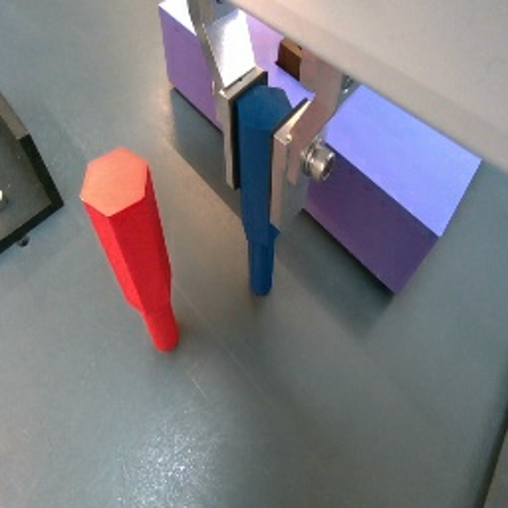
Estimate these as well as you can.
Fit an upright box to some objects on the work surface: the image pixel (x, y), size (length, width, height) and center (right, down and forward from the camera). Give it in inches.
- red hexagonal peg: [118, 197]; [0.8, 0.8, 3.9]; [-1.9, 0.4, 5.5] in

